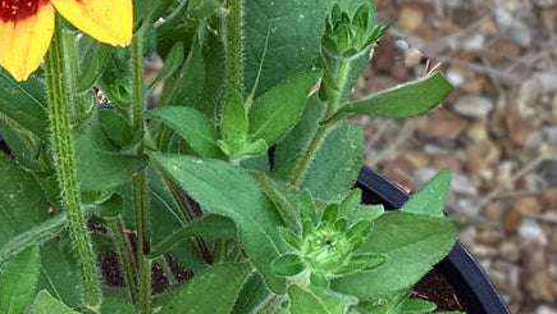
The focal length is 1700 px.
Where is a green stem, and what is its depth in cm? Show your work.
Pixel: (141, 180)
Opposite edges: (136, 33), (146, 313)
Span in the image = sqrt((146 - 136)**2 + (313 - 33)**2) = 280 px
Physical span ~ 7.7 cm
Depth = focal length * physical span / span in the image = 1700 * 7.7 / 280 = 46.8 cm
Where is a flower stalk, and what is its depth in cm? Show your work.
Pixel: (69, 169)
Opposite edges: (54, 36), (95, 310)
Span in the image = sqrt((95 - 54)**2 + (310 - 36)**2) = 277 px
Physical span ~ 6.3 cm
Depth = focal length * physical span / span in the image = 1700 * 6.3 / 277 = 38.7 cm
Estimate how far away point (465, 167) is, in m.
0.79
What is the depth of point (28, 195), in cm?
46.0
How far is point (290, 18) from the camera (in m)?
0.45
